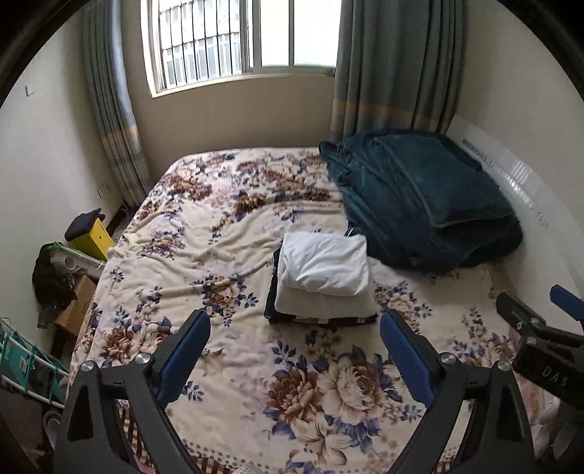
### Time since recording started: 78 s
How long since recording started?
78 seconds

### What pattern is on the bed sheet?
A floral pattern

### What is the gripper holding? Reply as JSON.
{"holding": null}

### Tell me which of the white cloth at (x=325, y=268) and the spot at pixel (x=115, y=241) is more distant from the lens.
The spot at pixel (x=115, y=241)

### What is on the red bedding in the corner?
The bedding in the corner is dark teal, not red.

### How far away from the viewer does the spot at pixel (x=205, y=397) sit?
~45.7 cm

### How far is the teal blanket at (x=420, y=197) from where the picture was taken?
~71.4 cm

